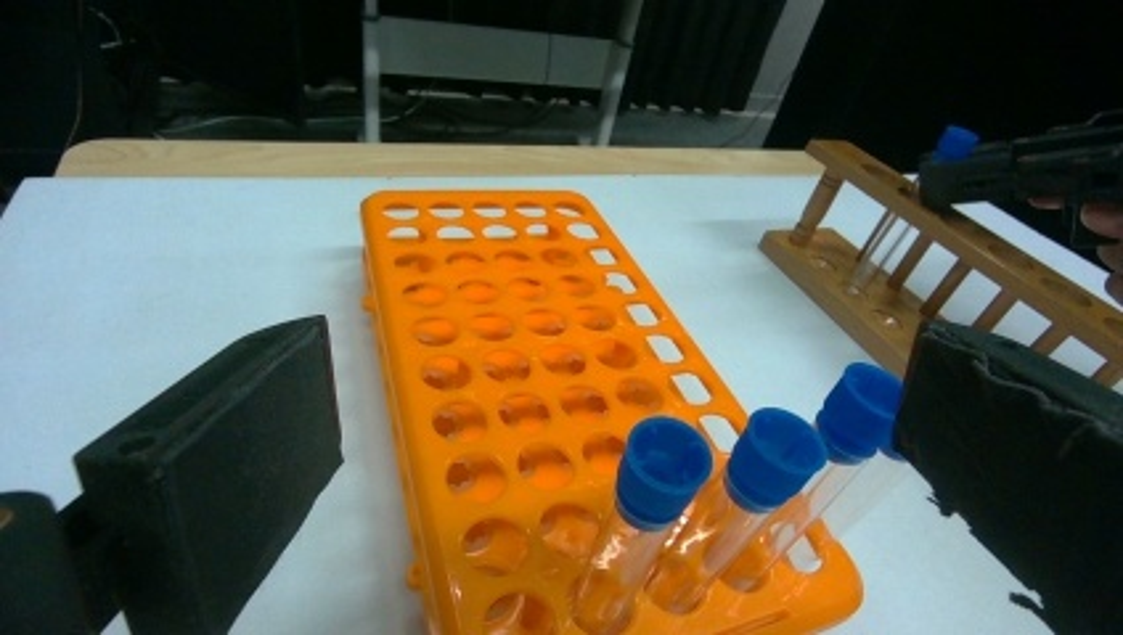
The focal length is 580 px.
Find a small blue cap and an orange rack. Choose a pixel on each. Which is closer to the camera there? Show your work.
Small blue cap: pixel (668, 456), depth ~ 10.9 cm
Orange rack: pixel (538, 350), depth ~ 22.3 cm
Comparison: 10.9 < 22.3
Answer: small blue cap
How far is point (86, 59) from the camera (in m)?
1.122
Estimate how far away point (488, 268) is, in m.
0.259
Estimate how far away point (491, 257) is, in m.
0.266
